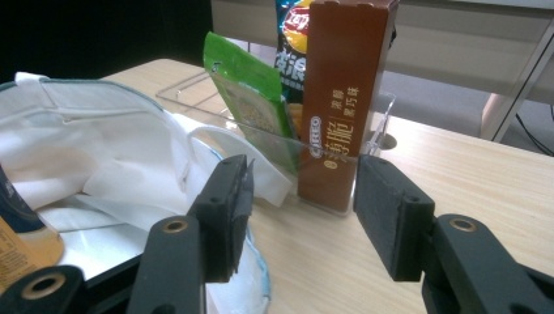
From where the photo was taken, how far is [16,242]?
8.28 inches

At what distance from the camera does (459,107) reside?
5.953ft

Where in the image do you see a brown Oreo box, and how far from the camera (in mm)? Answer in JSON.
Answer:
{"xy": [342, 98], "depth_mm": 220}

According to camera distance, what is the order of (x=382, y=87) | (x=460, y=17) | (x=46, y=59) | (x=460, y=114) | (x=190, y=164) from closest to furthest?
(x=190, y=164) → (x=46, y=59) → (x=460, y=17) → (x=460, y=114) → (x=382, y=87)

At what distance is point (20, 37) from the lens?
95.4 centimetres

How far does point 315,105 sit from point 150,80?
459mm

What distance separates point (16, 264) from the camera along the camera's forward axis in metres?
0.211

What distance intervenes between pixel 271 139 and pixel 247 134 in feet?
0.103

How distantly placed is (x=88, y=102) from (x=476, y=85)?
1534mm

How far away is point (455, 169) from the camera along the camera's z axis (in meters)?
0.356

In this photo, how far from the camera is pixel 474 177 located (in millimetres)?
344

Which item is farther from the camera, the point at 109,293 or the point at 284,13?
the point at 284,13

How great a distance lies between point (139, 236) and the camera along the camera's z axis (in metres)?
0.267

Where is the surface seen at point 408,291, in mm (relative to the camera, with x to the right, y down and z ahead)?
(107, 109, 230)

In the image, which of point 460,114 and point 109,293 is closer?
point 109,293

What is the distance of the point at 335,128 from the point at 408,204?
172 mm

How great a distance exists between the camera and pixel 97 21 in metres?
1.146

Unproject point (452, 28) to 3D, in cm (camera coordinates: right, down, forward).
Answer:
(76.4, -56.4, 122.5)
